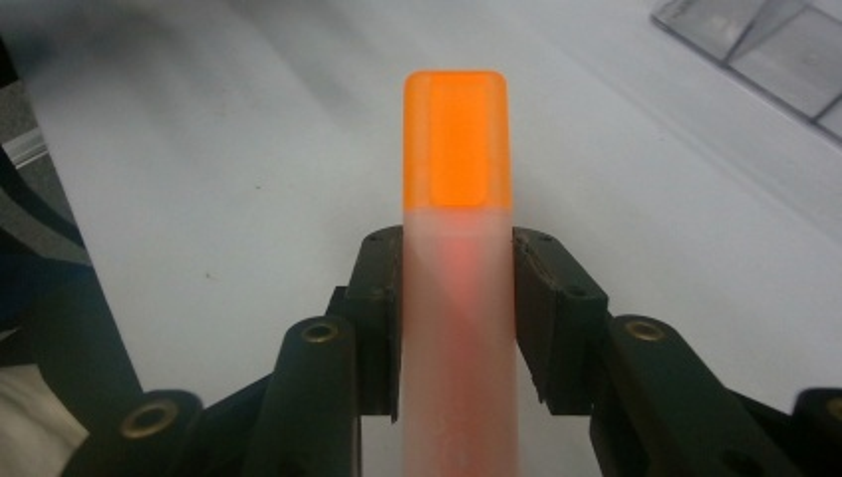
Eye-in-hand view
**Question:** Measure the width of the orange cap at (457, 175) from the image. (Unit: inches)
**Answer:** Somewhere near 0.9 inches.

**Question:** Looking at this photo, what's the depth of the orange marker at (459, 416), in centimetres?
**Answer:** It's 8.4 centimetres away.

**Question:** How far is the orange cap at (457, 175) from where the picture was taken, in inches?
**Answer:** Estimated at 3.6 inches.

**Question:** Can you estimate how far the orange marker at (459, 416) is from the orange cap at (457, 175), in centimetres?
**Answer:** Looks like 4.9 centimetres.

